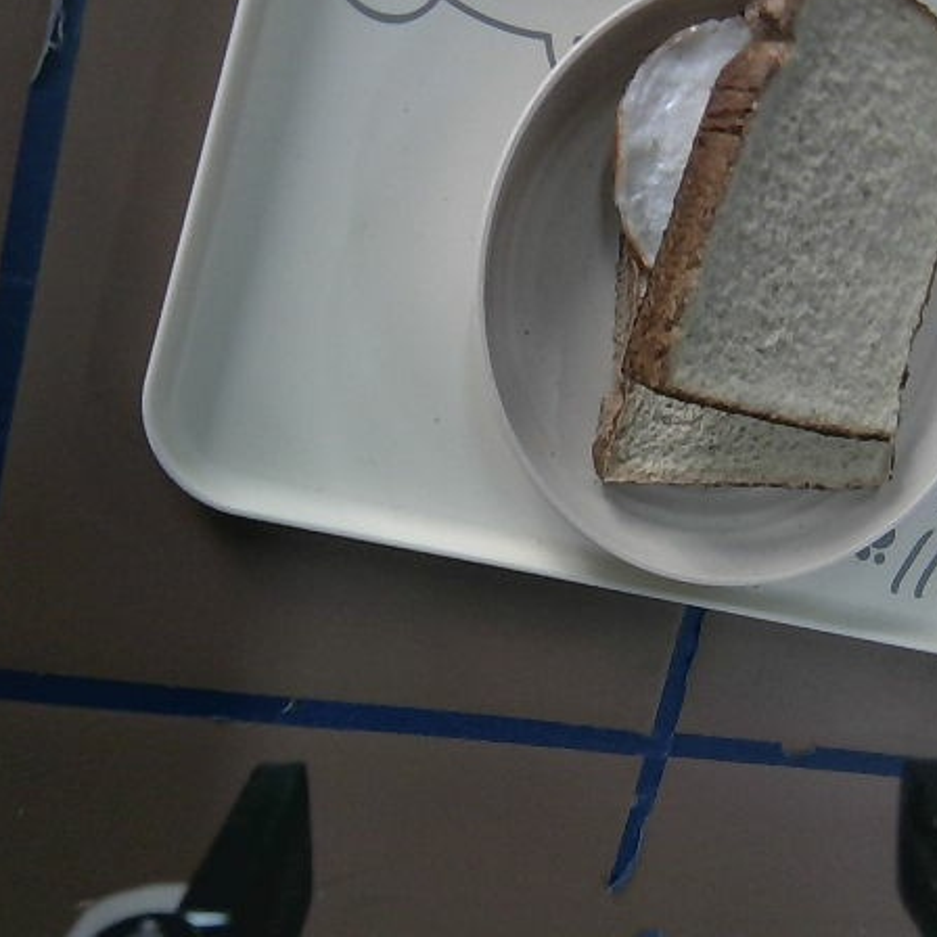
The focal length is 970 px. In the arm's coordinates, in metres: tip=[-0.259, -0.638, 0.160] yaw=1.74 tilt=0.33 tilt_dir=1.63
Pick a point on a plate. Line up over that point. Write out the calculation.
Plate: pixel (536, 394)
Going straight down, the gripper lands at: (401, 552)
Gap right in the image ≈ 0.049 m
Gap up in the image ≈ 0.047 m
Image right, in the arm's axes = (cos(yaw), sin(yaw)) = (cos(1.74), sin(1.74)) = (-0.168, 0.986)
Image up, in the arm's axes = (-sin(yaw), cos(yaw)) = (-0.986, -0.168)
Move = gap right * image right + gap up * image up = 0.049 * (-0.168, 0.986) + 0.047 * (-0.986, -0.168) = (-0.055, 0.040) m
Goal = tip + move = (-0.259, -0.638) + (-0.055, 0.040) = (-0.314, -0.598) m
Length of the move = sqrt((-0.055)^2 + 0.040^2) = 0.068 m
Lined up before moving (within 0.02 m)? 0.068 >= 0.02, so no
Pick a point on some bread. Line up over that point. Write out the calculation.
Bread: pixel (810, 249)
Going straight down, the gripper lands at: (401, 552)
Gap right in the image ≈ 0.115 m
Gap up in the image ≈ 0.092 m
Image right, in the arm's axes = (cos(yaw), sin(yaw)) = (cos(1.74), sin(1.74)) = (-0.168, 0.986)
Image up, in the arm's axes = (-sin(yaw), cos(yaw)) = (-0.986, -0.168)
Move = gap right * image right + gap up * image up = 0.115 * (-0.168, 0.986) + 0.092 * (-0.986, -0.168) = (-0.110, 0.098) m
Goal = tip + move = (-0.259, -0.638) + (-0.110, 0.098) = (-0.369, -0.540) m
Length of the move = sqrt((-0.110)^2 + 0.098^2) = 0.147 m
Lined up before moving (within 0.02 m)? 0.147 >= 0.02, so no
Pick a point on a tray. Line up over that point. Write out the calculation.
Tray: pixel (306, 333)
Going straight down, the gripper lands at: (401, 552)
Gap right in the image ≈ -0.026 m
Gap up in the image ≈ 0.070 m
Image right, in the arm's axes = (cos(yaw), sin(yaw)) = (cos(1.74), sin(1.74)) = (-0.168, 0.986)
Image up, in the arm's axes = (-sin(yaw), cos(yaw)) = (-0.986, -0.168)
Move = gap right * image right + gap up * image up = -0.026 * (-0.168, 0.986) + 0.070 * (-0.986, -0.168) = (-0.065, -0.037) m
Goal = tip + move = (-0.259, -0.638) + (-0.065, -0.037) = (-0.324, -0.675) m
Length of the move = sqrt((-0.065)^2 + (-0.037)^2) = 0.075 m
Lined up before moving (within 0.02 m)? 0.075 >= 0.02, so no
